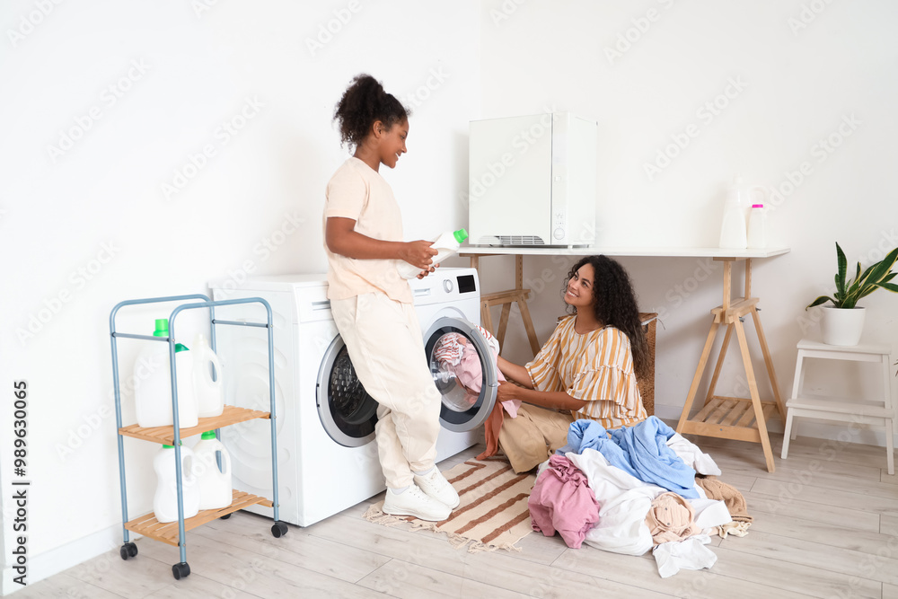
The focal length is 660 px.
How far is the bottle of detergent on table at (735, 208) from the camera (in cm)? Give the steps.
Endpoints: (734, 177), (734, 249)
Physical size ≈ 32.2 cm
Size in the image = 249 - 177 = 72 px
Depth = focal length * physical size / size in the image = 660 * 32.2 / 72 = 295.2 cm
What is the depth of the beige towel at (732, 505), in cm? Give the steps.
Endpoints: (715, 476), (736, 536)
Physical size ≈ 20.5 cm
Size in the image = sqrt((736 - 715)^2 + (536 - 476)^2) = 64 px
Depth = focal length * physical size / size in the image = 660 * 20.5 / 64 = 211.4 cm
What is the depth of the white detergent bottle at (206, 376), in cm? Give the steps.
Endpoints: (201, 334), (207, 417)
Physical size ≈ 24.4 cm
Size in the image = sqrt((207 - 201)^2 + (417 - 334)^2) = 83 px
Depth = focal length * physical size / size in the image = 660 * 24.4 / 83 = 194.0 cm
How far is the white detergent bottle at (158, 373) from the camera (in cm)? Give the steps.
Endpoints: (159, 319), (167, 425)
Physical size ≈ 29.7 cm
Size in the image = sqrt((167 - 159)^2 + (425 - 319)^2) = 106 px
Depth = focal length * physical size / size in the image = 660 * 29.7 / 106 = 184.9 cm
